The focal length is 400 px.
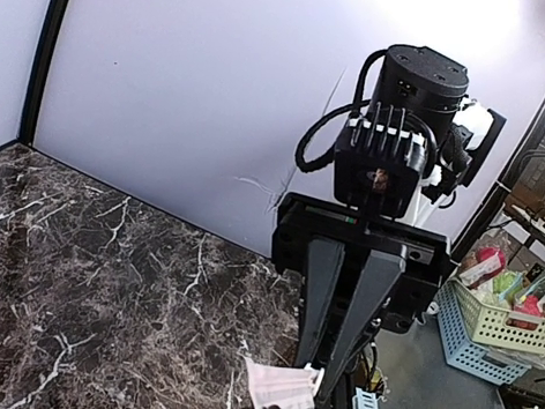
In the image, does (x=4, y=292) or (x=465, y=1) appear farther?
(x=465, y=1)

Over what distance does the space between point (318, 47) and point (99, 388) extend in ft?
2.149

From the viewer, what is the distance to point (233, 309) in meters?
0.631

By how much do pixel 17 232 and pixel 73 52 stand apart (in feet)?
1.396

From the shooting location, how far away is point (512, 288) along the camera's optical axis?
716mm

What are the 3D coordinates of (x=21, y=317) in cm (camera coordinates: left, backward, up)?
(31.7, -41.8, -14.3)

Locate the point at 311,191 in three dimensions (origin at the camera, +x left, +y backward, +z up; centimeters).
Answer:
(-8.0, -81.4, 2.7)

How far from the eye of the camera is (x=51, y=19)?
26.89 inches

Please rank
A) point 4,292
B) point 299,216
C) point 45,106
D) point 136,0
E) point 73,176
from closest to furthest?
point 299,216, point 4,292, point 136,0, point 73,176, point 45,106

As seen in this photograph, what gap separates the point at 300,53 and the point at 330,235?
1.907ft

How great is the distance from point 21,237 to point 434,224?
0.804 metres

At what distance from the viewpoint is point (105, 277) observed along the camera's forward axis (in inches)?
21.78

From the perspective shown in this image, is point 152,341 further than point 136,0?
No

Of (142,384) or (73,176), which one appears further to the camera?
(73,176)

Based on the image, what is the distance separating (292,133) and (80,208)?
0.428 m

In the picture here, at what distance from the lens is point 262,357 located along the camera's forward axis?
0.564 m

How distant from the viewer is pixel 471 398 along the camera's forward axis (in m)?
0.682

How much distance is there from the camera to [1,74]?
62.5 centimetres

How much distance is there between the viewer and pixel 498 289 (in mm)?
740

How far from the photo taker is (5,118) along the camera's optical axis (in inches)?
27.53

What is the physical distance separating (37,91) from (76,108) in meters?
0.106

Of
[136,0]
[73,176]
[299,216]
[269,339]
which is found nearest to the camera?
[299,216]

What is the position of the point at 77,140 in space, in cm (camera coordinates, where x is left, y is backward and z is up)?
(43.7, -81.2, 14.7)
